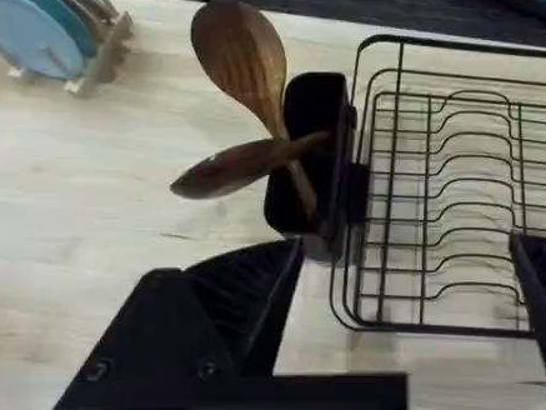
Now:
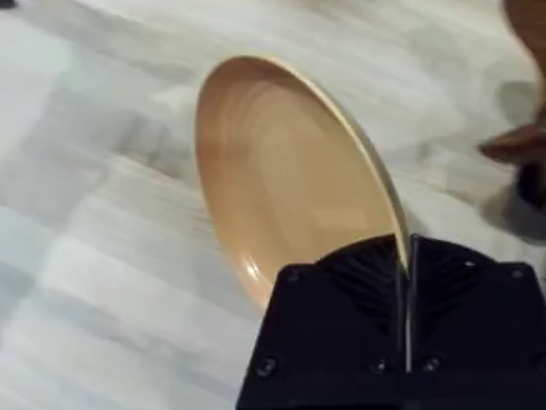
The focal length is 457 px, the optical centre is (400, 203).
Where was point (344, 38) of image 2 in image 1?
[123, 128]
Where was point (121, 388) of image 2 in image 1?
out of view
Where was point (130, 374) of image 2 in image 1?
out of view
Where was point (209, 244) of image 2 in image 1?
[6, 358]
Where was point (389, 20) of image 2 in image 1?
[165, 103]
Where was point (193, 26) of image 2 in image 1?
out of view
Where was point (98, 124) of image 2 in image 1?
out of view
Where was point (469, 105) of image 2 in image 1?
hidden
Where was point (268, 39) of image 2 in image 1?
[45, 145]
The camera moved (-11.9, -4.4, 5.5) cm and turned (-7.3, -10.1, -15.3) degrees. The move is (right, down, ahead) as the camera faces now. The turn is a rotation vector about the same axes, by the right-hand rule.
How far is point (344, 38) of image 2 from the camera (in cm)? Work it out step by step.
Match in image 1: (123, 128)
Lens distortion: small
Without the rotation = (123, 128) rotated by (7.3, 10.1, 15.3) degrees = (250, 18)
Parallax in x = 250 - 344 = -94 px
Pixels from centre = 250 - 400 = -150 px
Depth = (focal length * move right - pixels from centre * move ahead) / parallax = (457 * (-11.9) - (-150) * 5.5) / (-94) = (-5438.3 - (-825)) / (-94) = -4613.3 / (-94) = 49.1 cm
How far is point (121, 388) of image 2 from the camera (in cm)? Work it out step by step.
Match in image 1: out of view, so can't triangulate
Depth ≈ 40.6 cm
